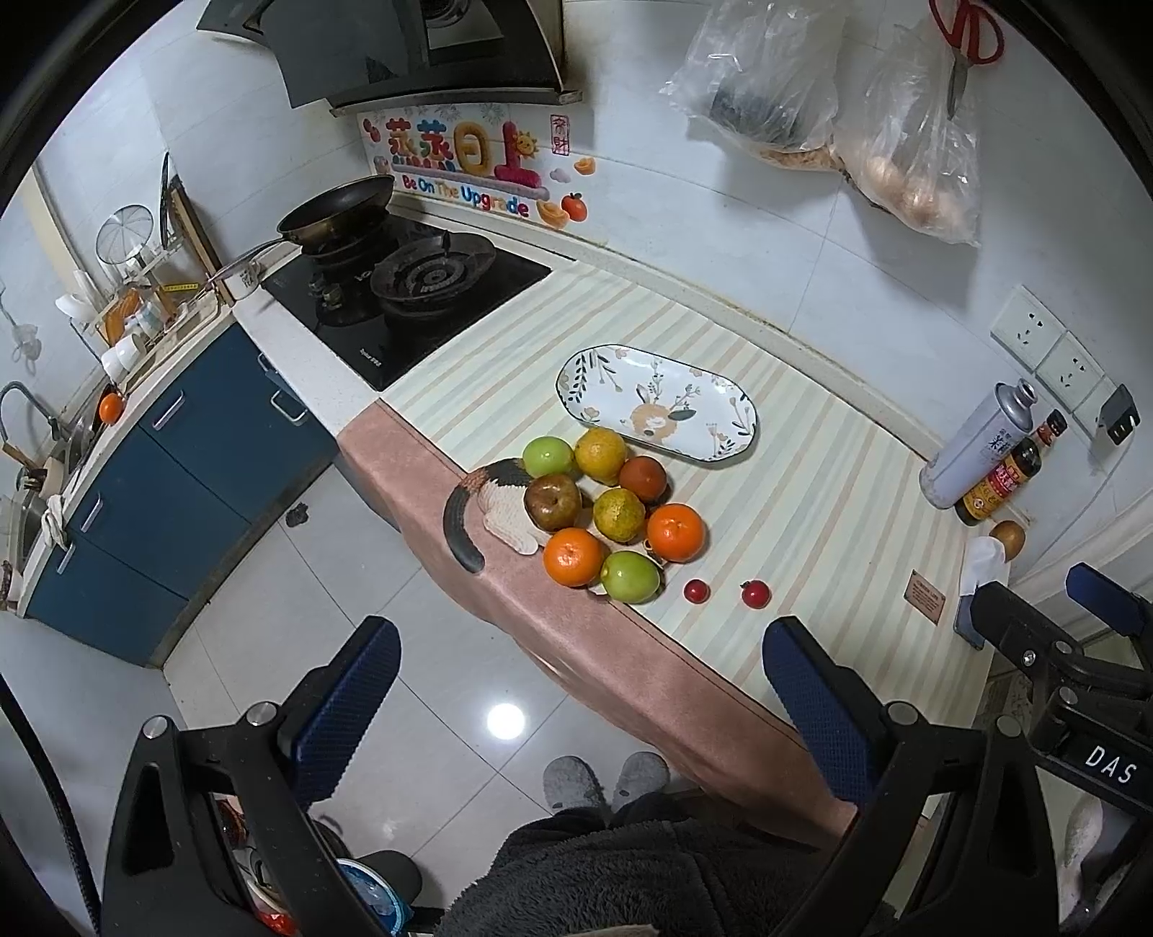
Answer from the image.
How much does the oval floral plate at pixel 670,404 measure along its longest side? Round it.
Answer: 28 cm.
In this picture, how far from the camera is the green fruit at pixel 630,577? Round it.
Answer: 44 cm.
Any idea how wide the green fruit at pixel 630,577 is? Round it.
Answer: 6 cm.
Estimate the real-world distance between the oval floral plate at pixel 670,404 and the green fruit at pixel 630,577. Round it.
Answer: 27 cm.
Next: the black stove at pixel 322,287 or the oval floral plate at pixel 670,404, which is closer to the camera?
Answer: The oval floral plate.
